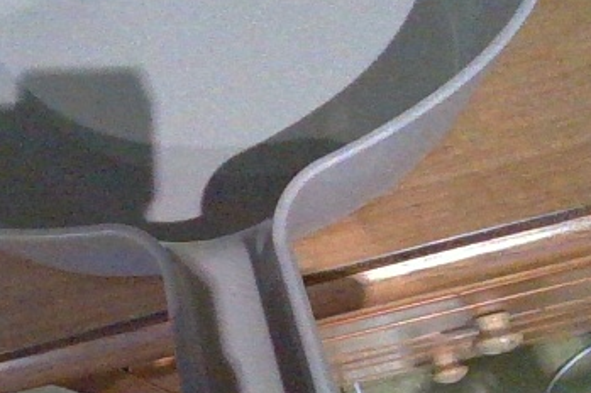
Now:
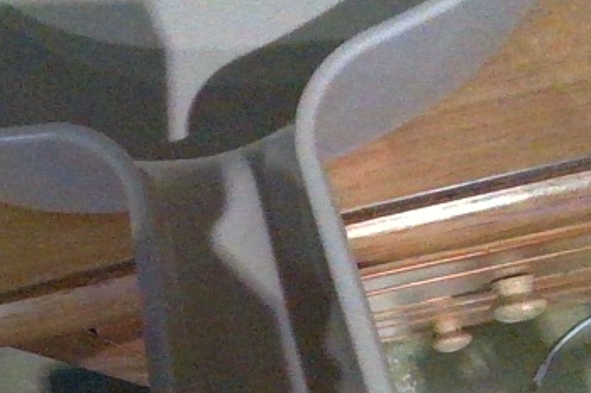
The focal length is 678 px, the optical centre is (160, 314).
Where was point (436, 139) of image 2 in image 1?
[393, 213]
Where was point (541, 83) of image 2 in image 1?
[472, 169]
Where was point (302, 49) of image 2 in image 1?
[286, 145]
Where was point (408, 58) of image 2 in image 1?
[353, 170]
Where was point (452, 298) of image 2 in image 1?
[443, 334]
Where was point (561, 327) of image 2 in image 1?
[559, 358]
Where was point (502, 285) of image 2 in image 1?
[482, 321]
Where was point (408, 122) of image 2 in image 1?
[372, 201]
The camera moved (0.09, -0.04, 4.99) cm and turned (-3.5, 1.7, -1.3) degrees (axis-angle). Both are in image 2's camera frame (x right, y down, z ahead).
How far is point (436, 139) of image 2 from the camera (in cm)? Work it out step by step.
Same point in image 1: (393, 213)
Lens distortion: small
Without the rotation = (393, 213) rotated by (3.5, -1.7, 1.3) degrees = (376, 177)
Parallax in x = 376 - 436 = -60 px
Pixels from centre = 376 - 160 = 216 px
Depth = (focal length × move right - pixels from centre × move ahead) / parallax = (678 × 0.09 - 216 × 4.99) / (-60) = (61.02 - 1077.84) / (-60) = -1016.82 / (-60) = 16.9 cm
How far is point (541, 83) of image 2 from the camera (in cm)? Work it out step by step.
Same point in image 1: (472, 169)
Lens distortion: small
Without the rotation = (472, 169) rotated by (3.5, -1.7, 1.3) degrees = (456, 134)
Parallax in x = 456 - 541 = -85 px
Pixels from centre = 456 - 160 = 296 px
Depth = (focal length × move right - pixels from centre × move ahead) / parallax = (678 × 0.09 - 296 × 4.99) / (-85) = (61.02 - 1477.04) / (-85) = -1416.02 / (-85) = 16.7 cm
